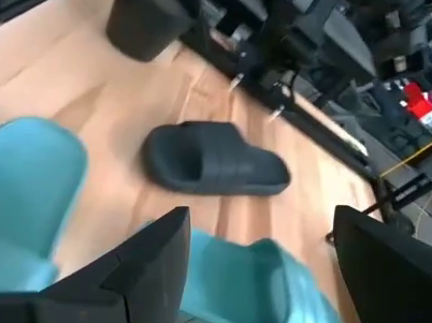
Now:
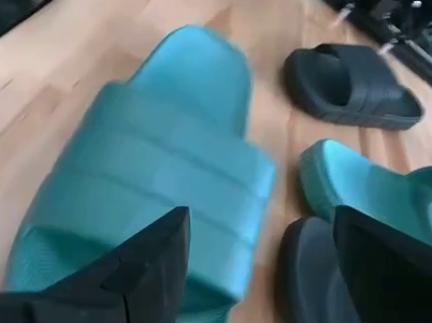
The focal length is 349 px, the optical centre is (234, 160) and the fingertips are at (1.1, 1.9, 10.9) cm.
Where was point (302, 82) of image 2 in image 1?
[156, 159]
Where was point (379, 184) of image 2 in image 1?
[215, 258]
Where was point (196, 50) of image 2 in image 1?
[27, 142]
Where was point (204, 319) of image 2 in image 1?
out of view
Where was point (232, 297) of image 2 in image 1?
out of view
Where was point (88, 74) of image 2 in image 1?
out of view
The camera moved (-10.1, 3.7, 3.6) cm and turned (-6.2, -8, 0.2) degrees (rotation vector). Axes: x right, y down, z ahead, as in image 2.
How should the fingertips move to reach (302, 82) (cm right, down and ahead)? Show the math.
In image 1: (156, 159)
Lens distortion: small
Corrected for the turn = (156, 159) rotated by (6.2, 8, -0.2) degrees = (206, 122)
Disparity in x = 206 − 302 = -96 px
Pixels from centre = 206 − 234 = -28 px
Depth = (focal length × move right − pixels from centre × move ahead) ÷ disparity = (349 × (-10.1) − (-28) × 3.6) ÷ (-96) = (-3524.9 − (-100.8)) ÷ (-96) = -3424.1 ÷ (-96) = 35.7 cm
Right of the camera = (x − centre x) × depth ÷ focal length = (302 − 234) × 35.7 ÷ 349 = 7.0 cm
Down from the camera = (y − centre y) × depth ÷ focal length = (82 − 160) × 35.7 ÷ 349 = -8.0 cm
From the fingertips = (right, down, depth) − fingertips = (7.0, -8.0, 35.7) − (1.1, 1.9, 10.9) = (5.9, -9.9, 24.8) cm
Between the fingers? no
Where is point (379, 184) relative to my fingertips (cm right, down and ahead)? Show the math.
In image 1: (215, 258)
Lens distortion: small
Corrected for the turn = (215, 258) rotated by (6.2, 8, -0.2) degrees = (264, 218)
Disparity in x = 264 − 379 = -115 px
Pixels from centre = 264 − 234 = 30 px
Depth = (focal length × move right − pixels from centre × move ahead) ÷ disparity = (349 × (-10.1) − 30 × 3.6) ÷ (-115) = (-3524.9 − 108) ÷ (-115) = -3632.9 ÷ (-115) = 31.6 cm
Right of the camera = (x − centre x) × depth ÷ focal length = (379 − 234) × 31.6 ÷ 349 = 13.1 cm
Down from the camera = (y − centre y) × depth ÷ focal length = (184 − 160) × 31.6 ÷ 349 = 2.2 cm
From the fingertips = (right, down, depth) − fingertips = (13.1, 2.2, 31.6) − (1.1, 1.9, 10.9) = (12.0, 0.3, 20.7) cm
Between the fingers? no
